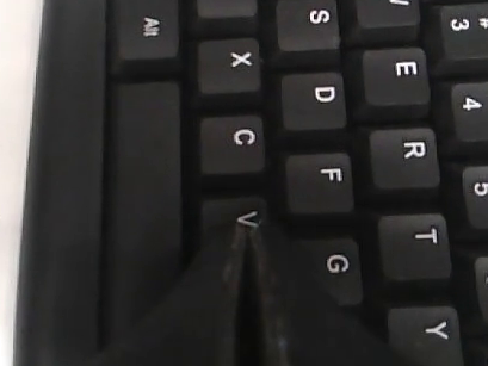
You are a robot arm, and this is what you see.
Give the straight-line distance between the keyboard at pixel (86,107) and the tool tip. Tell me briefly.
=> About 6.0 cm straight-line.
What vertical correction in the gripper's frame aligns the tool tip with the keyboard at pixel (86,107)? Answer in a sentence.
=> Move 3.0 cm up.
